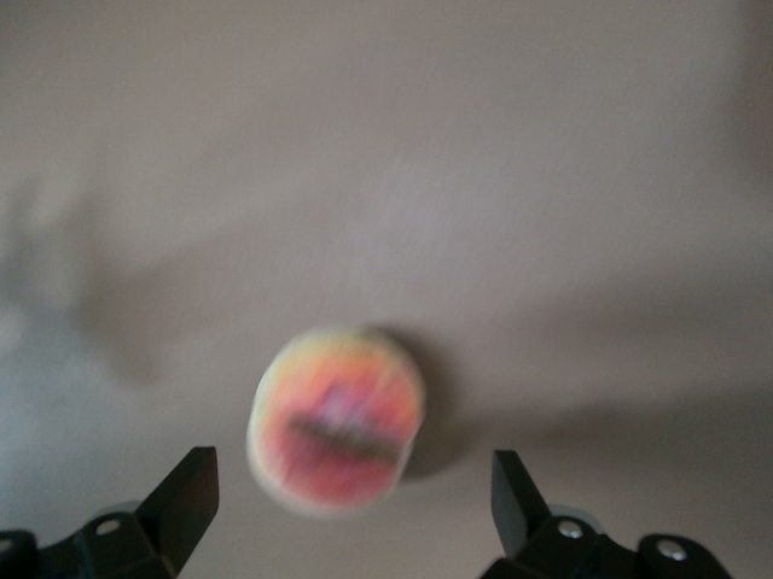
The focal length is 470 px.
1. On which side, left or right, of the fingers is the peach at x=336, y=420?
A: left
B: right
A
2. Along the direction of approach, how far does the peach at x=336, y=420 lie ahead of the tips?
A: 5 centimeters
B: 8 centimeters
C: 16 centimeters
A
